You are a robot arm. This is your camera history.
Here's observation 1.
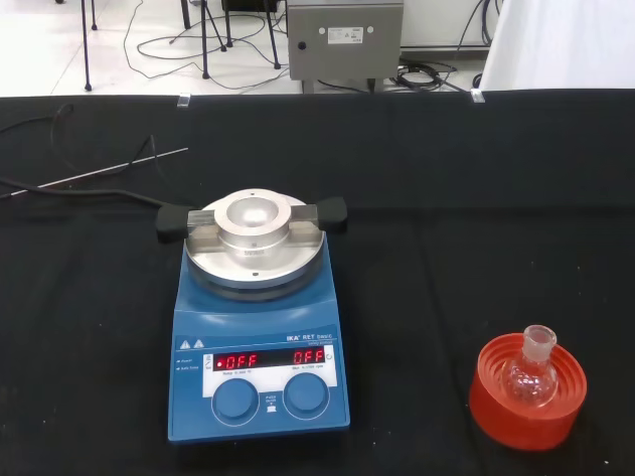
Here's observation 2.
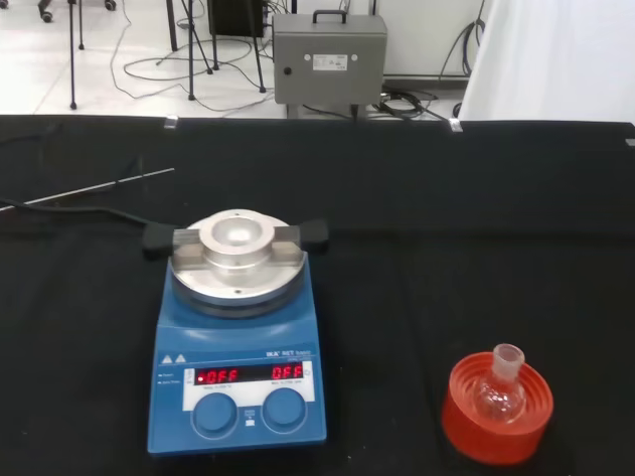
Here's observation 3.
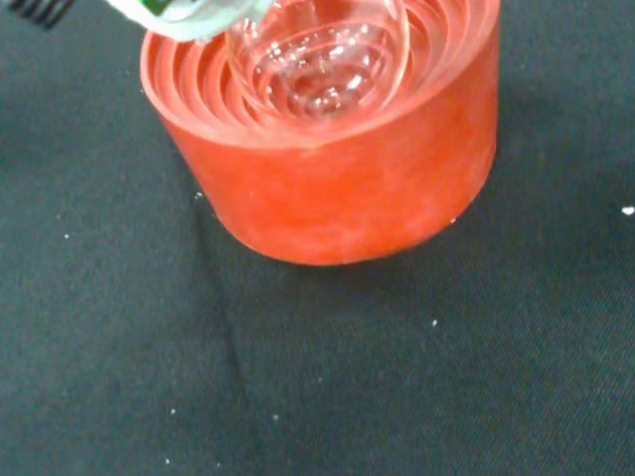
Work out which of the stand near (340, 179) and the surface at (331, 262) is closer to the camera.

The stand near (340, 179) is nearer.

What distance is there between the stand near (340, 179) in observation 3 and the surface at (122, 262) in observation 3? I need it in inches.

Just about 3.2 inches.

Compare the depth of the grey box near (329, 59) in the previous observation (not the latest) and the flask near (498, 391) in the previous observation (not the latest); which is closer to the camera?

The flask, it seems.

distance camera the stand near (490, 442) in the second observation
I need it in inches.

Its depth is about 21.6 inches.

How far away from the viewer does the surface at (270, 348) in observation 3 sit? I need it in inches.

That's 6.3 inches.

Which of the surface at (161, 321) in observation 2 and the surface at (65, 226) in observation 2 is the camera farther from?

The surface at (65, 226) in observation 2 is further.

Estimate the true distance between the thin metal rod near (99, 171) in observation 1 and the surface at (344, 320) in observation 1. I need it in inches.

Around 17.0 inches, point to point.

